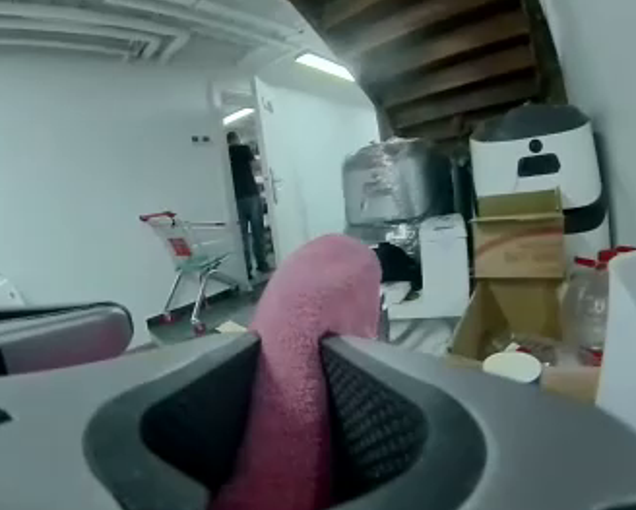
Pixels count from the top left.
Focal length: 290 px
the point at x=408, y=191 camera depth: 1.44 metres
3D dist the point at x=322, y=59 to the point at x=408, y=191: 2.14 metres
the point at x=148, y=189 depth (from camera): 2.06 metres
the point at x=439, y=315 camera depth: 1.09 metres
